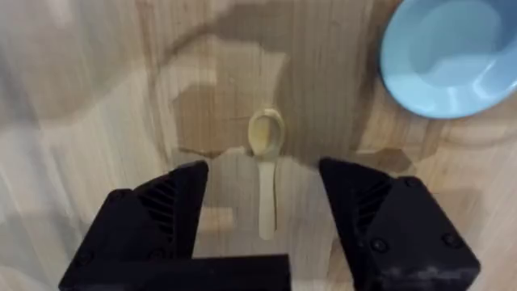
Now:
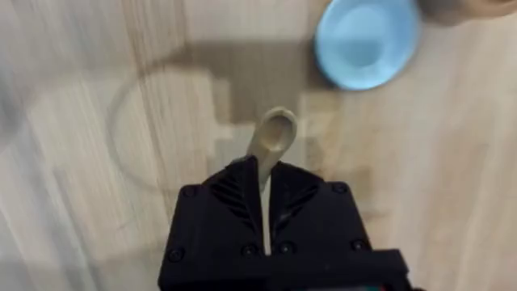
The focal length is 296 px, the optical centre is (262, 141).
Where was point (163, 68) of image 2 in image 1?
[174, 53]
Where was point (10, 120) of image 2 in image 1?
[8, 89]
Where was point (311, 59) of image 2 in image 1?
[369, 66]
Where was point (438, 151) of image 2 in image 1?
out of view
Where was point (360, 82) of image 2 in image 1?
[434, 108]
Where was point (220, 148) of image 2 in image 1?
[234, 158]
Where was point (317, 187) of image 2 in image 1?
on the gripper
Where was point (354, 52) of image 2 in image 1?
[434, 66]
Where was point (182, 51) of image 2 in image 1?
[199, 34]
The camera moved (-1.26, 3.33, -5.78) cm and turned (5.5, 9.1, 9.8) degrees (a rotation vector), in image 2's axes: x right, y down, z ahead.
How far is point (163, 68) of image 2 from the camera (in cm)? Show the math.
In image 1: (174, 53)
Lens distortion: small
Without the rotation = (174, 53) rotated by (-5.5, -9.1, -9.8) degrees = (110, 99)
Disparity in x = 110 - 163 = -53 px
Pixels from centre = 110 - 262 = -152 px
Depth = (focal length * move right - pixels from centre * move ahead) / disparity = (296 * (-1.26) - (-152) * (-5.78)) / (-53) = (-372.96 - 878.56) / (-53) = -1251.52 / (-53) = 23.6 cm
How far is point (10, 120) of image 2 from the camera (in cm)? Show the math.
In image 1: (8, 89)
Lens distortion: small
Without the rotation = (8, 89) rotated by (-5.5, -9.1, -9.8) degrees = (-89, 167)
Disparity in x = -89 - 10 = -99 px
Pixels from centre = -89 - 262 = -351 px
Depth = (focal length * move right - pixels from centre * move ahead) / disparity = (296 * (-1.26) - (-351) * (-5.78)) / (-99) = (-372.96 - 2028.78) / (-99) = -2401.74 / (-99) = 24.3 cm
